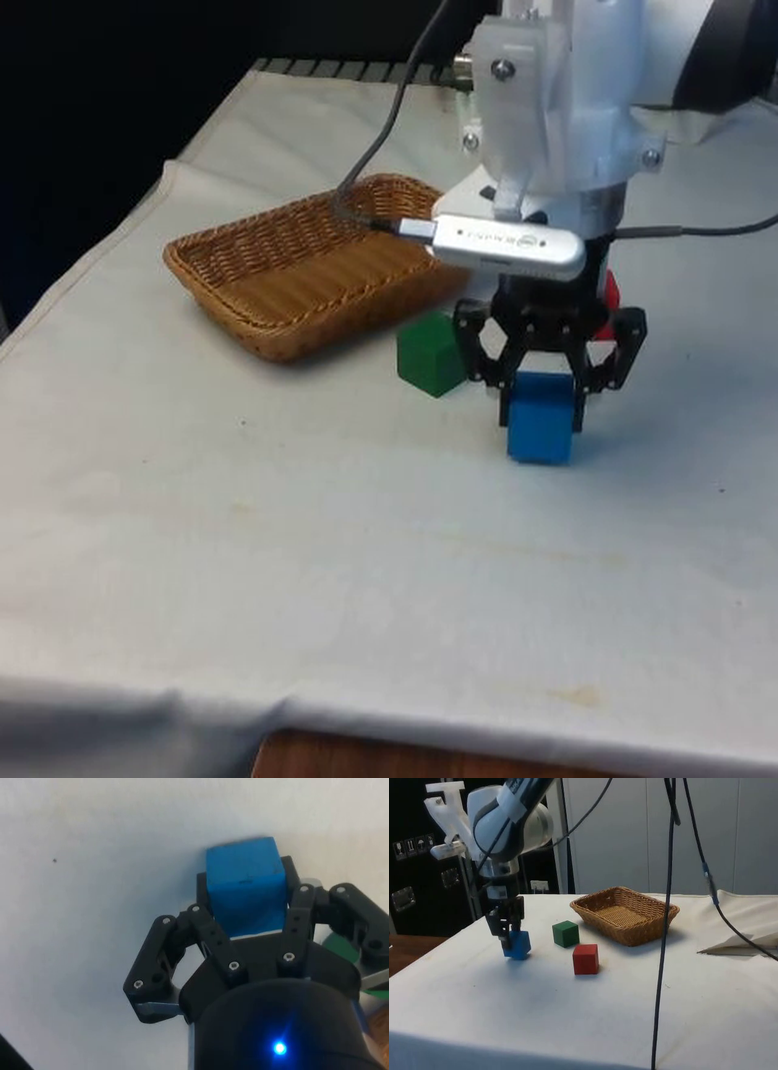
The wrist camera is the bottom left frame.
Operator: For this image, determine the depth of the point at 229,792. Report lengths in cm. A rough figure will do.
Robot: Estimated at 25 cm.
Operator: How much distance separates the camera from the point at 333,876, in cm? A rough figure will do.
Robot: Estimated at 30 cm.
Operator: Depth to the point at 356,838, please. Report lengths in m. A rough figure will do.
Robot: The point at 356,838 sits about 0.27 m away.
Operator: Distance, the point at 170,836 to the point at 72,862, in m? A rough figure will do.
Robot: My estimate is 0.08 m.
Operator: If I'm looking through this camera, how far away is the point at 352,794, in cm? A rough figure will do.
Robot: About 25 cm.
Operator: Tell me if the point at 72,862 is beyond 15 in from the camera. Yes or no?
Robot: No
